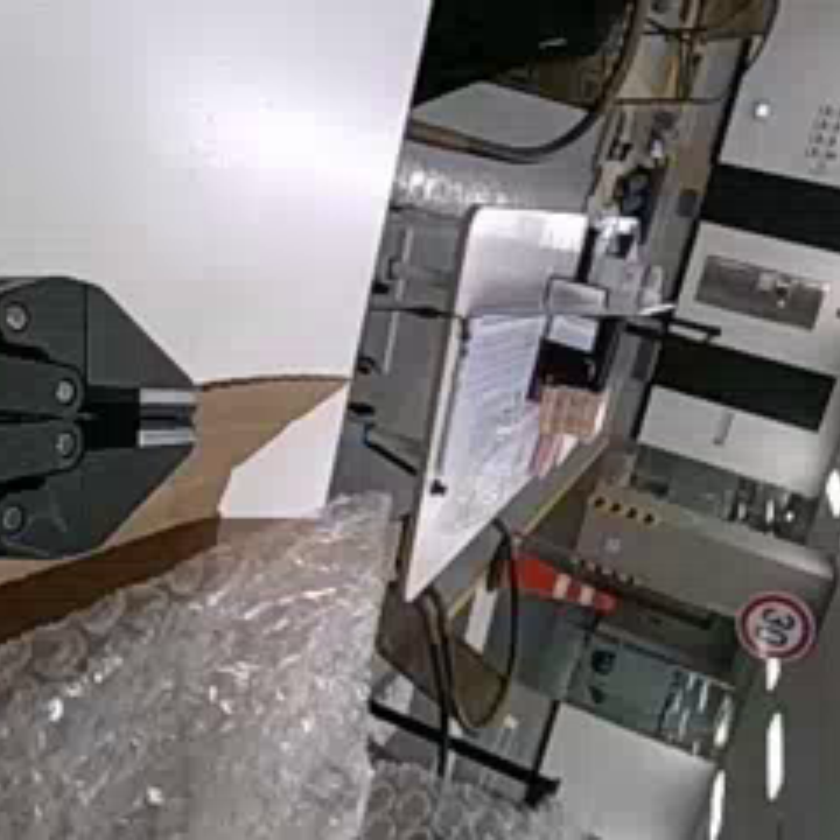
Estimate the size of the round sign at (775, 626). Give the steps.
Actual size ≈ 45.5 cm
Edges: (736, 626), (813, 626)
Size in pixels = 813 − 736 = 77 px
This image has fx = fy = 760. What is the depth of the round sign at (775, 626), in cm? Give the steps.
Depth = focal length × actual size / size in pixels = 760 × 45.5 / 77 = 449.1 cm
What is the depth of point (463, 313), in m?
1.02
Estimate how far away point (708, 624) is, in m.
11.12
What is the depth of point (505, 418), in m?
1.28
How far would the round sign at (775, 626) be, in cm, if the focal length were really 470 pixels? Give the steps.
Depth = focal length × actual size / size in pixels = 470 × 45.5 / 77 = 277.7 cm
